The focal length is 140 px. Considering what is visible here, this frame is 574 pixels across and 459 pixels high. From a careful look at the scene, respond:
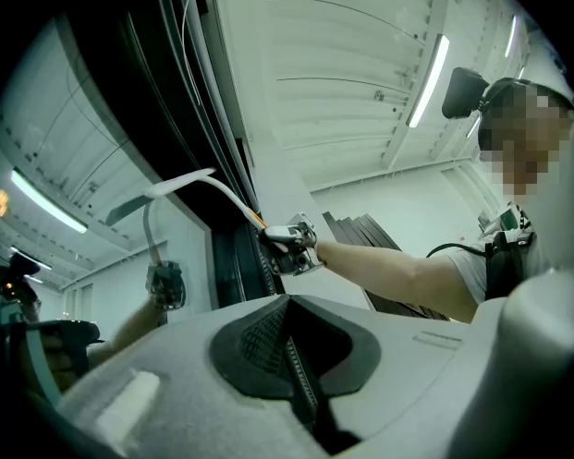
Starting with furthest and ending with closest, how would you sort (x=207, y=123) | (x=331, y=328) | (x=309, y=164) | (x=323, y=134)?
1. (x=309, y=164)
2. (x=323, y=134)
3. (x=207, y=123)
4. (x=331, y=328)

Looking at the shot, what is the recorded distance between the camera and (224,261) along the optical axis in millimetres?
424

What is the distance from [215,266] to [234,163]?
1.053ft

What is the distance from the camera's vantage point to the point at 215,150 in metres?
0.26

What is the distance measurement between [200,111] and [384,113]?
2.12 metres

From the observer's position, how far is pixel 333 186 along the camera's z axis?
194.9 centimetres

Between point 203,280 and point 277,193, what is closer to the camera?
point 203,280

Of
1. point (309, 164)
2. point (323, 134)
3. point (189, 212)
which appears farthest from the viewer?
point (309, 164)

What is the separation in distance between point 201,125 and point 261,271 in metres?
0.39

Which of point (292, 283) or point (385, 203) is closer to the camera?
point (292, 283)

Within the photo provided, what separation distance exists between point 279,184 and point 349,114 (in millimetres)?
1388

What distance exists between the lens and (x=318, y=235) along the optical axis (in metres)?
0.51

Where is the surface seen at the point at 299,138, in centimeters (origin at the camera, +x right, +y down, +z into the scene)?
(12.7, -97.1, 133.3)

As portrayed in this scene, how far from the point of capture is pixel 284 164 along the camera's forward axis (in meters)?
0.72

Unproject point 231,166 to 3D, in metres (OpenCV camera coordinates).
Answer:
(-0.141, -0.160, 0.324)

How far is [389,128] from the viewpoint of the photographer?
56.36 inches

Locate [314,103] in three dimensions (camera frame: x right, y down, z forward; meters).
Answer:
(0.259, -1.186, 1.032)

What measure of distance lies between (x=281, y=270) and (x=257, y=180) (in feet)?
1.65

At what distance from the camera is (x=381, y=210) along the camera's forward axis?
1.82 metres

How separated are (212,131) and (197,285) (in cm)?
43.5

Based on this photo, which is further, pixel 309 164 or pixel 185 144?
pixel 309 164

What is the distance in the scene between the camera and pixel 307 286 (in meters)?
0.42

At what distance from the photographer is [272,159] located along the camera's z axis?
747 millimetres
